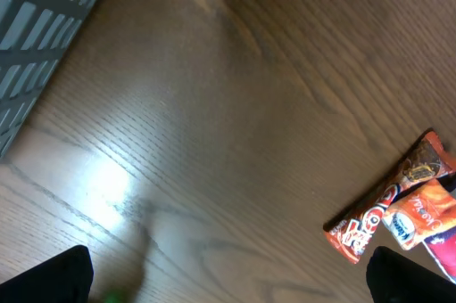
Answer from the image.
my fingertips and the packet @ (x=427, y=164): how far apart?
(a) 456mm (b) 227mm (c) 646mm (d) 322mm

(d)

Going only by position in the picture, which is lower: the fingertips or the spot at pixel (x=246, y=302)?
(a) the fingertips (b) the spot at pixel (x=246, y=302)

(b)

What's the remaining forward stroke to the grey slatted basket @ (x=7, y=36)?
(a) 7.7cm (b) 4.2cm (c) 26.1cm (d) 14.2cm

(a)

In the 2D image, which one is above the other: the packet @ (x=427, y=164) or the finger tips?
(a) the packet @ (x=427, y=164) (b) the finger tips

(a)

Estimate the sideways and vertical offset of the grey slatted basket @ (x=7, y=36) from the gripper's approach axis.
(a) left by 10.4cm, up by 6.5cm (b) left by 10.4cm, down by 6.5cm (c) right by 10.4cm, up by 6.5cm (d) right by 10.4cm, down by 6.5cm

(a)

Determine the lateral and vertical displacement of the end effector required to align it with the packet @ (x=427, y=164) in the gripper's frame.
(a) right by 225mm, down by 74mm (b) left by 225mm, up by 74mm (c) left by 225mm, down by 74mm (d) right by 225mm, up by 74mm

(a)

